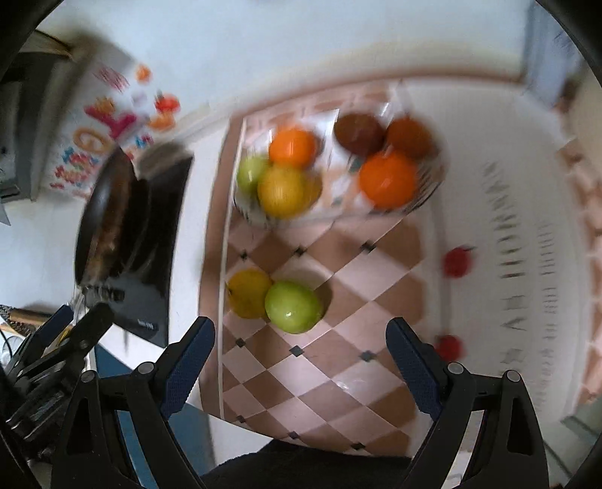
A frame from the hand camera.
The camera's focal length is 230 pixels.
**Depth estimate for the spot at 197,309, please. Measure in inches.**
13

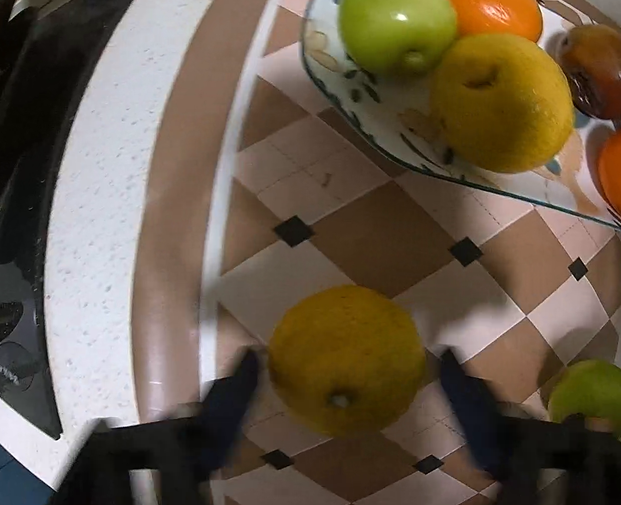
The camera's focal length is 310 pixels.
**Depth estimate for the spot at 298,411, please. Measure in inches.**
4

